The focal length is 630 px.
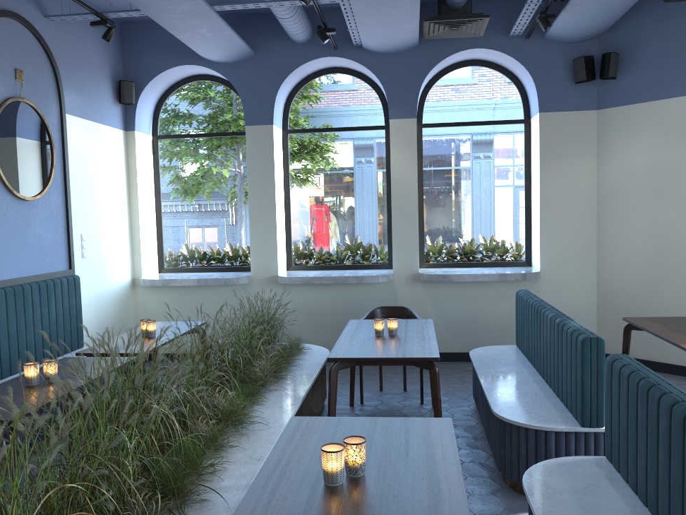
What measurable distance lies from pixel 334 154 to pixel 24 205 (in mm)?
3461

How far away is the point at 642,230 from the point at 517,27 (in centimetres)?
248

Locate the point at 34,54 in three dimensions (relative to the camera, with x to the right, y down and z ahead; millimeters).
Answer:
(-2688, -1764, 5460)

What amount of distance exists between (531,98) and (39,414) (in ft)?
18.8

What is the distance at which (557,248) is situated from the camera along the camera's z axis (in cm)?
675

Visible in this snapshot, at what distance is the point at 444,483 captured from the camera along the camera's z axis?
6.67 ft

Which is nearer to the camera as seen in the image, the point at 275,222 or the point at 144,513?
the point at 144,513

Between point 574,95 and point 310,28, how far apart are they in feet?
9.48

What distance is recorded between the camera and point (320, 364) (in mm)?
4933

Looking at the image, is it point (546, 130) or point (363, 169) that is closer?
point (546, 130)

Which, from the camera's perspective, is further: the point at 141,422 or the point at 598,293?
the point at 598,293

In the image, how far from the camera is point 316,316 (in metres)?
7.09

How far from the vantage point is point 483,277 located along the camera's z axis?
21.5 ft

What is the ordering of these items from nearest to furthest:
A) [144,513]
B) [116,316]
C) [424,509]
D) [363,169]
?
1. [424,509]
2. [144,513]
3. [116,316]
4. [363,169]

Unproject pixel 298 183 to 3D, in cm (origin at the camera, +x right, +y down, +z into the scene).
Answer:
(-54, -89, 751)

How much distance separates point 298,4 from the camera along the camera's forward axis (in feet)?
17.9

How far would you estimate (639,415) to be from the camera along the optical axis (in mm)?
2508

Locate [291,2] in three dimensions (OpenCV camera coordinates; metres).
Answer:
(-0.44, -2.20, 5.41)

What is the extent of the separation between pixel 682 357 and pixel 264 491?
5404 millimetres

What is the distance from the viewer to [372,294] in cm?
700

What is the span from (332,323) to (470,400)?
2.10 metres

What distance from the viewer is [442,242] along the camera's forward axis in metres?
7.37

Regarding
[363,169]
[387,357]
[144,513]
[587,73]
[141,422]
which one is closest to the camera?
[144,513]
